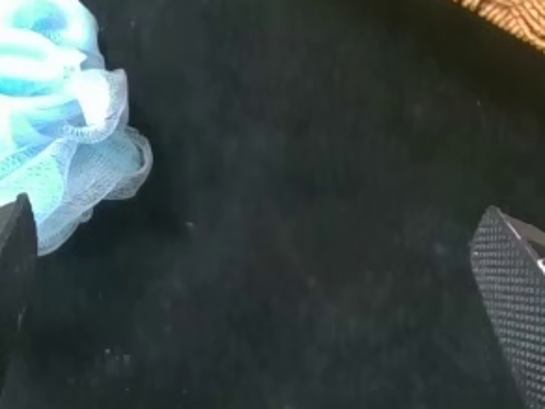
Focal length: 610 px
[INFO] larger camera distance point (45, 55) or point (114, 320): Point (114, 320)
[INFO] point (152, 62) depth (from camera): 29 centimeters
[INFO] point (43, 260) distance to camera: 29 centimeters
